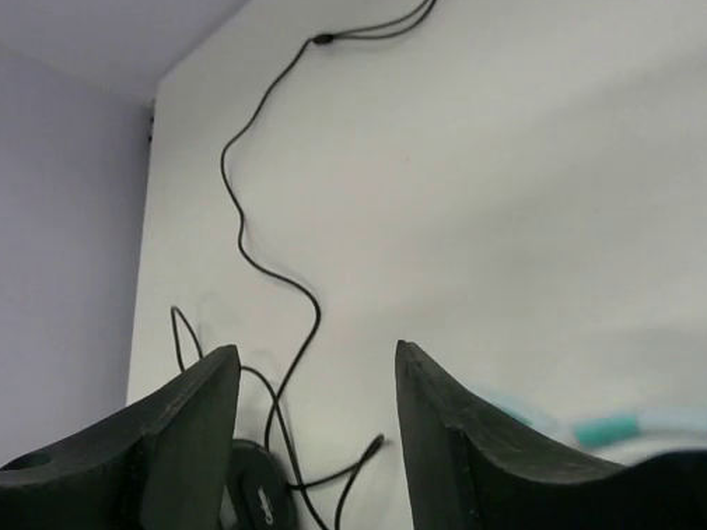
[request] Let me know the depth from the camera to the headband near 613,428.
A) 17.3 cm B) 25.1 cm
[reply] B)
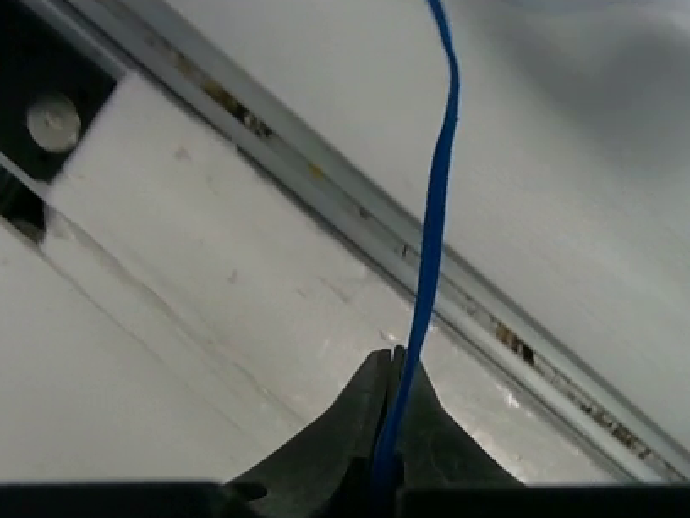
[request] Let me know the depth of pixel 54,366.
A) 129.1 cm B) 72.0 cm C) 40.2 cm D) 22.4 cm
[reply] C)
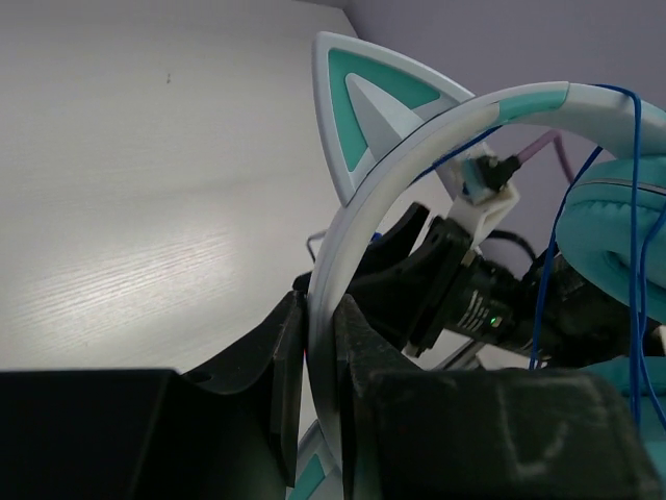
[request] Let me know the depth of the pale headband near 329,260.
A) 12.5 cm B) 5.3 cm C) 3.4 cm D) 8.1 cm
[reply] A)
